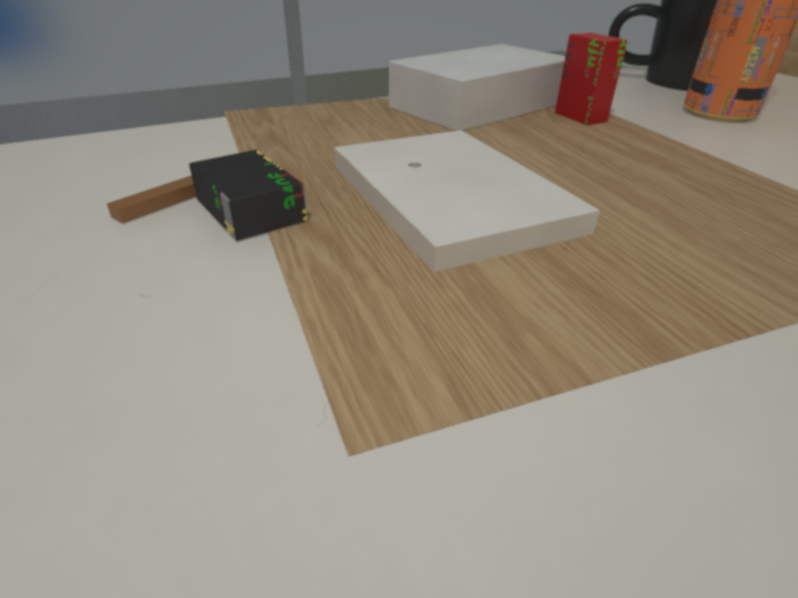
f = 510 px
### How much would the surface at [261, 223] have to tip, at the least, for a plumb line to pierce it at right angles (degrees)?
90 deg

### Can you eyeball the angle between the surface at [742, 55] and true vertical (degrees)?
0 deg

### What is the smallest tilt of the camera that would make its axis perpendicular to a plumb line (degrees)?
36 deg

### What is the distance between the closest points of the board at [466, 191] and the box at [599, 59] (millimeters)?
111 millimetres

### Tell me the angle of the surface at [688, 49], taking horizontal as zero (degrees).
86 deg

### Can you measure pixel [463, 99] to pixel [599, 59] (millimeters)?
97 millimetres

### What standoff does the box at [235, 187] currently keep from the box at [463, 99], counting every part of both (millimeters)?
149 millimetres

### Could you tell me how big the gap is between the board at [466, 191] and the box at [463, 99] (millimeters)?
34 millimetres

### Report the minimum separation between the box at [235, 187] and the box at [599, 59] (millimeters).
237 millimetres

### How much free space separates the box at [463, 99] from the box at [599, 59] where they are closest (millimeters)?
12 millimetres

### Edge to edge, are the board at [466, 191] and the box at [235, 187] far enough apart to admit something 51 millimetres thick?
no

